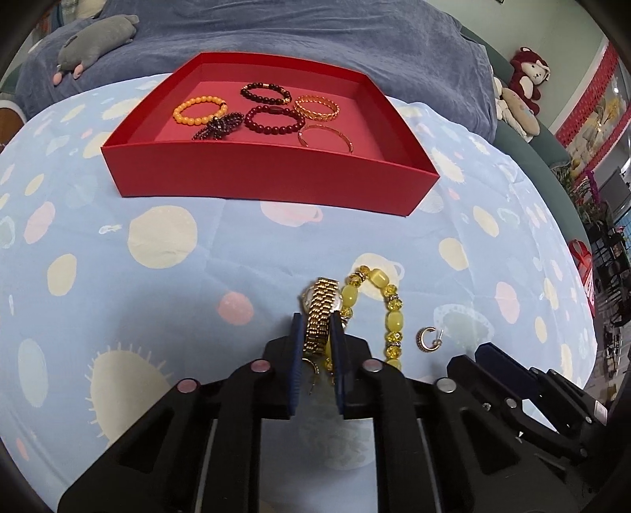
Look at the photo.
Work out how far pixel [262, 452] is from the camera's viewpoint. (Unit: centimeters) 9.0cm
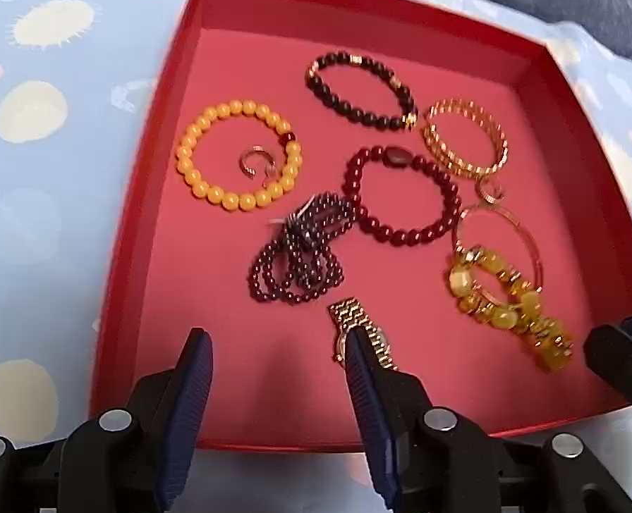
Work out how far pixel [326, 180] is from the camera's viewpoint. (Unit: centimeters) 21.1cm
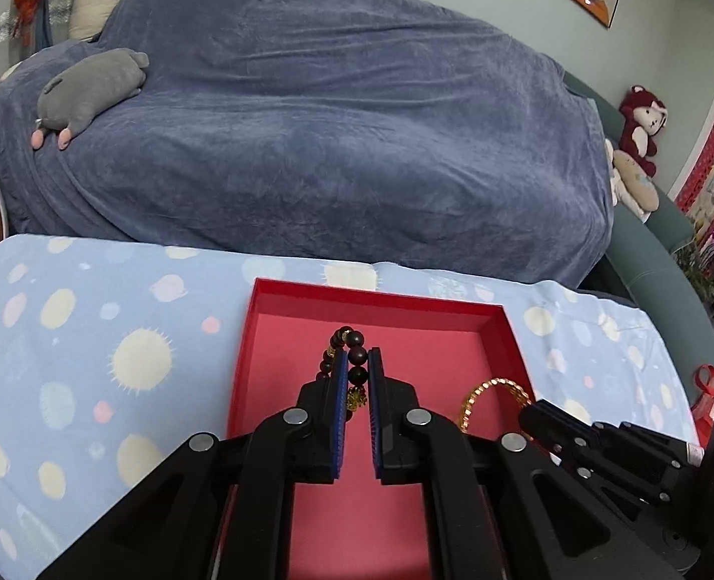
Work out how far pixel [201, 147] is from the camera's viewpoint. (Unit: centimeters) 58.5cm
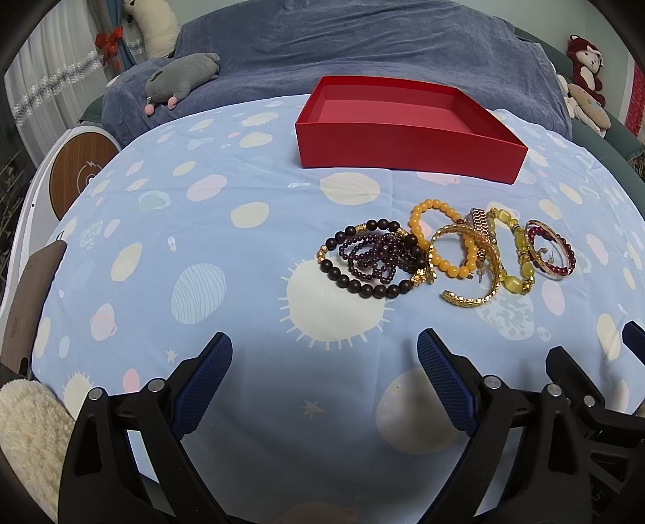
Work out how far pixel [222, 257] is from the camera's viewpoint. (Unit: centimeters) 17.4cm
